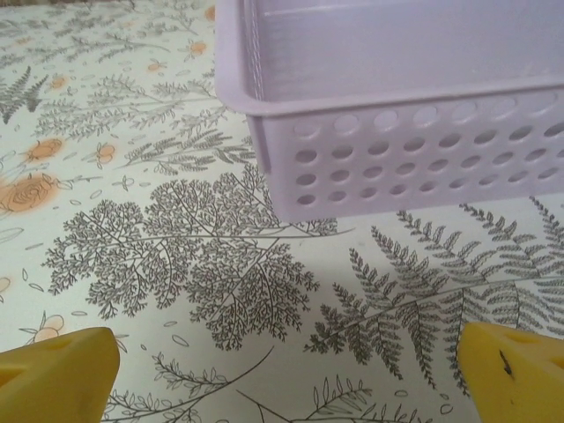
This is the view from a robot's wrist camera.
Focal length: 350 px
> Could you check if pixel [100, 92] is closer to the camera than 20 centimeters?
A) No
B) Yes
A
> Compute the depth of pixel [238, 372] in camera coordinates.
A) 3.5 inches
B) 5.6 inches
B
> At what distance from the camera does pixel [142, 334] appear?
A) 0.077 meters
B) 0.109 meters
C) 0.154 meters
C
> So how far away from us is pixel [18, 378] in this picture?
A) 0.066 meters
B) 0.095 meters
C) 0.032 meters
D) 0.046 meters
A
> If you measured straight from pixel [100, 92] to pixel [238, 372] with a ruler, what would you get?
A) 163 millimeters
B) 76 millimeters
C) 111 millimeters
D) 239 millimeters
D
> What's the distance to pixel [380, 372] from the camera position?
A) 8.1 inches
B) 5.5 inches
B
